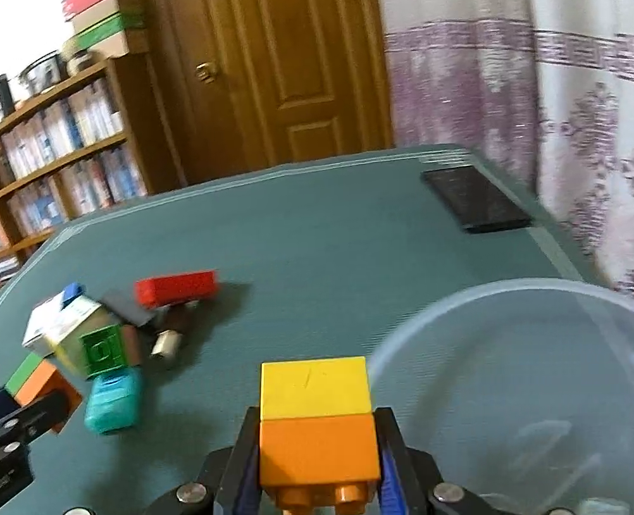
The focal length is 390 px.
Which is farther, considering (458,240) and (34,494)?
(458,240)

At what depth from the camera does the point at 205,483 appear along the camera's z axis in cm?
7.8

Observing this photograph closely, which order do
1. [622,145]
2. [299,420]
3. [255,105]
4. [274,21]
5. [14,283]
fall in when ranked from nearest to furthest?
1. [299,420]
2. [622,145]
3. [14,283]
4. [274,21]
5. [255,105]

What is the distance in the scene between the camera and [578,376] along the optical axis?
0.634ft

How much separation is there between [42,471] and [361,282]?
0.975ft

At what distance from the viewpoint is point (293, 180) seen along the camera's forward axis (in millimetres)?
562

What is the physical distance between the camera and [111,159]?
123.2cm

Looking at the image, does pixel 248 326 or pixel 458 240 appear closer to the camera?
pixel 248 326

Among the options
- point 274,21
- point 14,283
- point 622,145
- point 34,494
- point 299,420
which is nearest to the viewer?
point 299,420

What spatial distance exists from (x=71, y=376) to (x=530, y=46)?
675mm

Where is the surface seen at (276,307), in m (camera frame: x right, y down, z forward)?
(-0.033, 0.040, 0.313)

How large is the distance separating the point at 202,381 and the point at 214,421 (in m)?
0.04

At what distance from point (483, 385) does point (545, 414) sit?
1.69 inches

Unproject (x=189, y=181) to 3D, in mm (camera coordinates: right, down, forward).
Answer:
(-488, -303, 1438)

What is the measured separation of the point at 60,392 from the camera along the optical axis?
0.18 meters

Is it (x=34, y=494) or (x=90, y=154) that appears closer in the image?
(x=34, y=494)

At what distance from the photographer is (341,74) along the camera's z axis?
1.22 m

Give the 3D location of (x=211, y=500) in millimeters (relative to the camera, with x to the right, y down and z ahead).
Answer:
(-23, 52, 70)

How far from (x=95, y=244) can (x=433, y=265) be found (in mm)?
495

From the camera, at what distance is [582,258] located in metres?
0.30

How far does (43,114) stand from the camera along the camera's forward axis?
1.14 meters

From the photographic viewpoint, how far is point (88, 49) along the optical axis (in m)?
1.02

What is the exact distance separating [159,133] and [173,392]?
1.26 metres
